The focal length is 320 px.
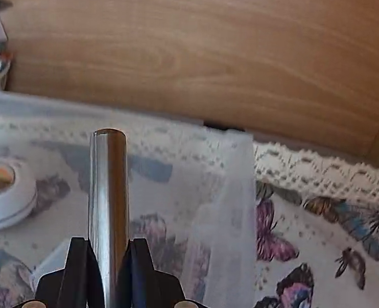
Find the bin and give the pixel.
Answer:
[236, 192]

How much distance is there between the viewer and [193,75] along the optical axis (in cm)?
31.1

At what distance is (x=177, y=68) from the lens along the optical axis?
306 mm

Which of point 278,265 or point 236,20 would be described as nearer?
point 278,265

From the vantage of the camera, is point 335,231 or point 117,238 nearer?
point 117,238

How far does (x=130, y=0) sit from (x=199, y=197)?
185 millimetres

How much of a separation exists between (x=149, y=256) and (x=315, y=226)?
6.89 inches

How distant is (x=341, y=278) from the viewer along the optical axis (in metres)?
0.200

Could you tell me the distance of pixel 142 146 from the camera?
261 mm

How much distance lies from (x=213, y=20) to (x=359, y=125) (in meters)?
0.202

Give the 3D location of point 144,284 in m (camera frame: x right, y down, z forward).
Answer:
(-0.013, 0.040, 0.090)

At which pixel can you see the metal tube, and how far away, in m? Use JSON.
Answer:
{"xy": [108, 192], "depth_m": 0.113}

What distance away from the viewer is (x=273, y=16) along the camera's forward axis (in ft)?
0.879

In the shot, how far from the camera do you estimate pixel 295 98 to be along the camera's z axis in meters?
0.319

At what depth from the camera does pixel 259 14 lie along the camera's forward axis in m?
0.268

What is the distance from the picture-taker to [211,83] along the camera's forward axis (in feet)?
1.035

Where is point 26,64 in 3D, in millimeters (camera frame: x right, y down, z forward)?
(-172, -102, 300)

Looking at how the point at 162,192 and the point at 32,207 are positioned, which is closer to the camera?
the point at 32,207

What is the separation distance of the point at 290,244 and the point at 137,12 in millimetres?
236
